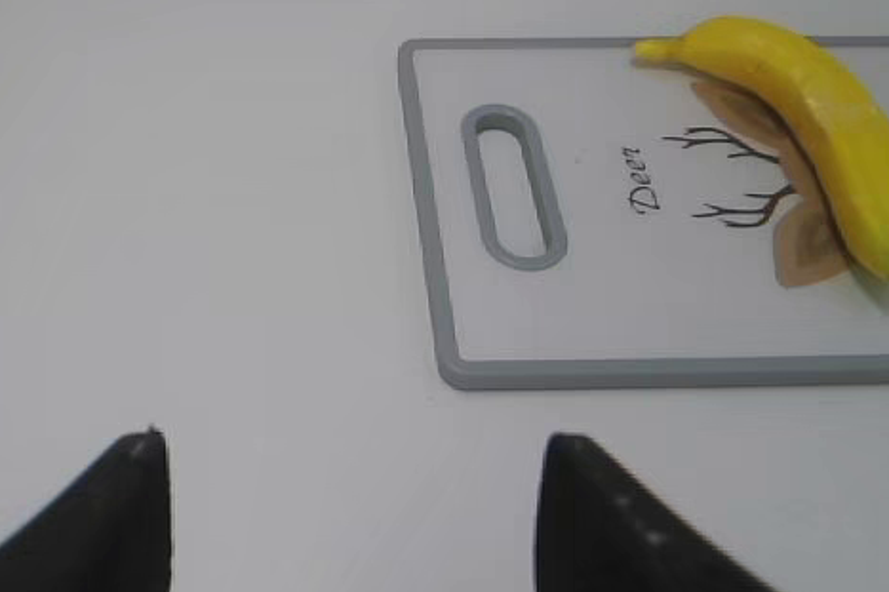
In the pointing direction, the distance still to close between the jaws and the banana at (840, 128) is 34.7 centimetres.
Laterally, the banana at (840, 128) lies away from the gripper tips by 23.8 centimetres right.
